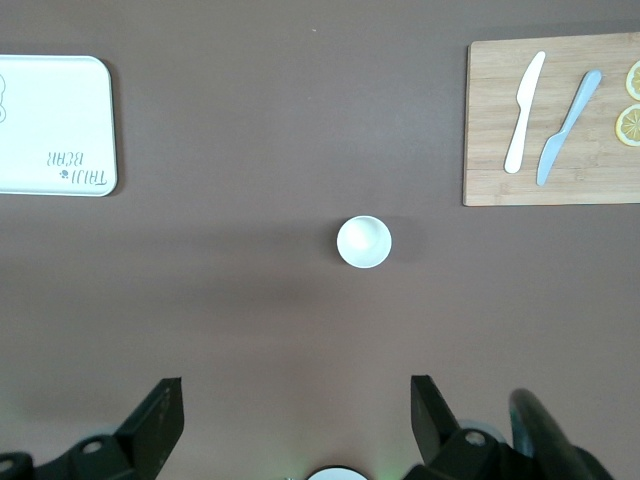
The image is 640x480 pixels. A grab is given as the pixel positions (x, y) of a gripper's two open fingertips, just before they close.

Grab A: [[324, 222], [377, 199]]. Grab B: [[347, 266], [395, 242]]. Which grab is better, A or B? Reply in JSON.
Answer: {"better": "B", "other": "slips"}

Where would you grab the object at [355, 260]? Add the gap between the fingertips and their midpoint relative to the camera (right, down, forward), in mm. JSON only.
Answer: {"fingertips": [[335, 244], [391, 232]], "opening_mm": 90, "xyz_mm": [65, -5, 615]}

